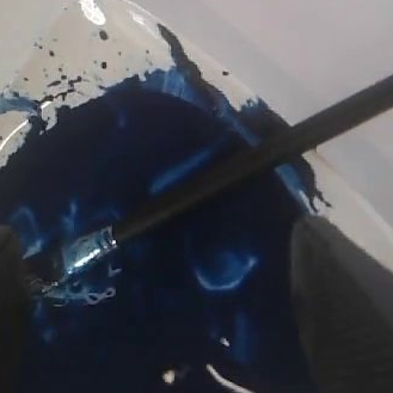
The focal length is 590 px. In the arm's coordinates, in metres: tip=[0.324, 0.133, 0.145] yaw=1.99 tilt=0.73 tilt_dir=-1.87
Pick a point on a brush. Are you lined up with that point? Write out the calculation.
Brush: pixel (325, 123)
Where the gripper would land, going straight down: (335, 227)
Gap right in the image: about -0.004 m
Gap up in the image: about 0.041 m
Image right, in the arm's axes = (cos(yaw), sin(yaw)) = (cos(1.99), sin(1.99)) = (-0.407, 0.913)
Image up, in the arm's axes = (-sin(yaw), cos(yaw)) = (-0.913, -0.407)
Move = gap right * image right + gap up * image up = -0.004 * (-0.407, 0.913) + 0.041 * (-0.913, -0.407) = (-0.036, -0.020) m
New position = tip + move = (0.324, 0.133) + (-0.036, -0.020) = (0.288, 0.113) m
Length of the move = sqrt((-0.036)^2 + (-0.020)^2) = 0.041 m
Lined up (within 0.02 m)? 0.041 >= 0.02, so no
